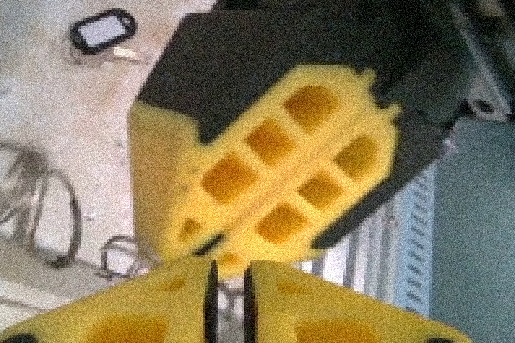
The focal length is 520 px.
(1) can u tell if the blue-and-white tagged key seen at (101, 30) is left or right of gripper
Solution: left
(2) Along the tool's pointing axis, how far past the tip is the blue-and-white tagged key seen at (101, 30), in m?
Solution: 0.234
